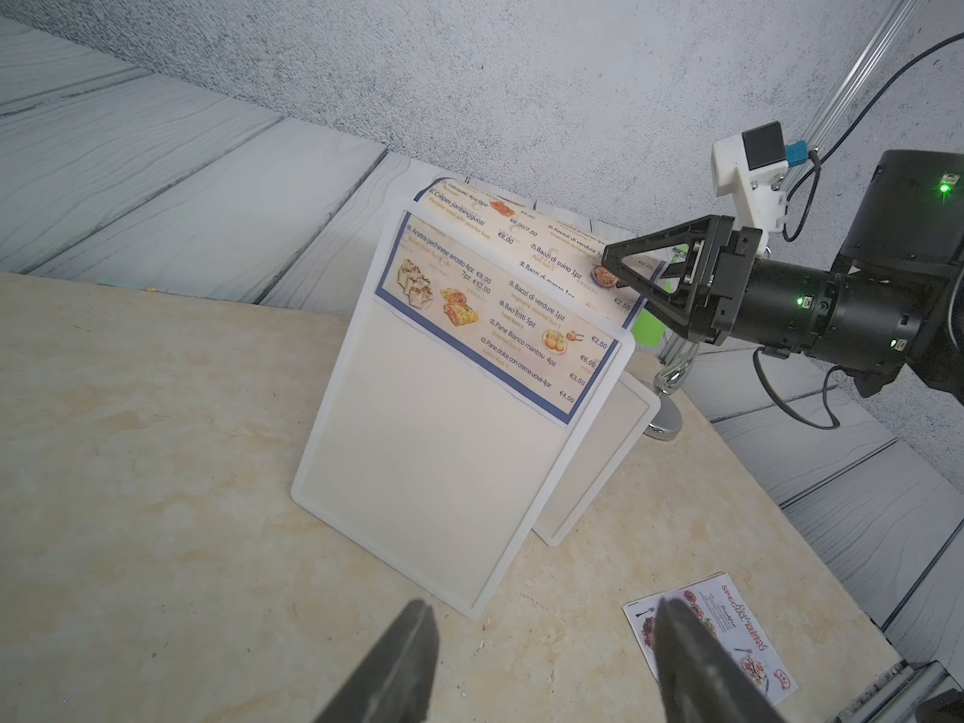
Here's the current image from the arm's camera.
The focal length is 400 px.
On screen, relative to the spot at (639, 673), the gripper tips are higher.
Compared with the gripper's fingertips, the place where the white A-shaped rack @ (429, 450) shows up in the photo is higher.
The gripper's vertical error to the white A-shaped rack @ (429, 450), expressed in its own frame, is 12.6 cm down.
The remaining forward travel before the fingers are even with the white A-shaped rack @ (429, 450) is 23.4 cm.
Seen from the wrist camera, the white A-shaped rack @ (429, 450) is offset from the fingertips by 9.4 cm left.
